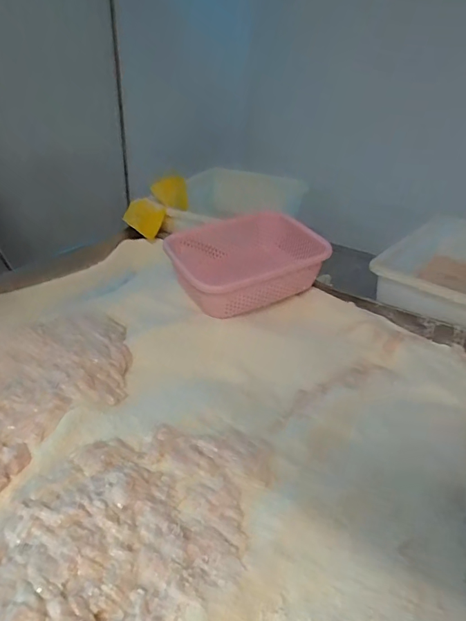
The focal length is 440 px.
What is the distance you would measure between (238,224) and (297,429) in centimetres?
55.3

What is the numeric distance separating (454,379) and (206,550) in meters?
0.55

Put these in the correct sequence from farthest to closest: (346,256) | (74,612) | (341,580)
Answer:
(346,256) > (341,580) > (74,612)

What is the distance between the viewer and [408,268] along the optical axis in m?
1.20

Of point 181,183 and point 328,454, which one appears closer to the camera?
point 328,454

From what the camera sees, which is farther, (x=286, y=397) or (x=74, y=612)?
(x=286, y=397)

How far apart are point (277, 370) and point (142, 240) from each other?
25.66 inches

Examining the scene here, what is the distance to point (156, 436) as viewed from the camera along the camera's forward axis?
0.64 m

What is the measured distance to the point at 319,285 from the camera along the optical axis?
1.02 m

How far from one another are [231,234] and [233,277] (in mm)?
106

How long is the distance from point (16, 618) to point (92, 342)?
45.6 cm

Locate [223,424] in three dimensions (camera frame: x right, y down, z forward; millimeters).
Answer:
(-15, 183, 702)

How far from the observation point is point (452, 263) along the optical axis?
117.5cm

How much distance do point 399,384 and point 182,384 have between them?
0.39m

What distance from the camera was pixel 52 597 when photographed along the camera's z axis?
0.43 m

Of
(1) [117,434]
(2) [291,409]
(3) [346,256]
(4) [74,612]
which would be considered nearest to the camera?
(4) [74,612]

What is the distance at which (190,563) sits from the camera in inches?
18.83

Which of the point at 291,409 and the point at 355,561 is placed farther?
the point at 291,409

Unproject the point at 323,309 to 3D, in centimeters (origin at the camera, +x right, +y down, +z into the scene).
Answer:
(20.0, -0.2, 96.2)

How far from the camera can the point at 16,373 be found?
2.352 feet

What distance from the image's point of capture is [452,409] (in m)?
0.71

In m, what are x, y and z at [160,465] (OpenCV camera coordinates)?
(-0.099, 0.211, 0.595)

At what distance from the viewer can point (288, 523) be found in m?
0.55
